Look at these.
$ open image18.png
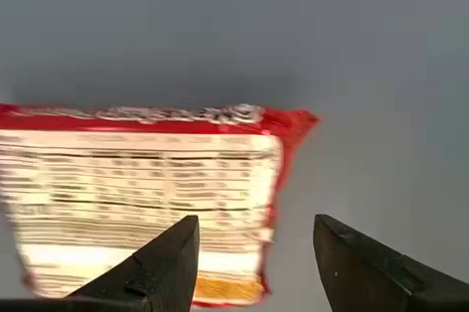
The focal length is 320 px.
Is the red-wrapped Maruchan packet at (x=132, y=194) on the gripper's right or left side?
left

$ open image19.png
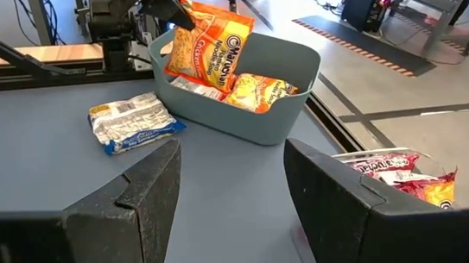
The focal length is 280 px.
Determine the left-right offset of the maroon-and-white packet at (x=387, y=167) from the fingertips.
173 mm right

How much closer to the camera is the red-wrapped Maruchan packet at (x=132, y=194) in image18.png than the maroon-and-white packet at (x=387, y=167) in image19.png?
159 mm

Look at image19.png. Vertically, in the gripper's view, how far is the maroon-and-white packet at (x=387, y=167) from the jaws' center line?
108 mm down

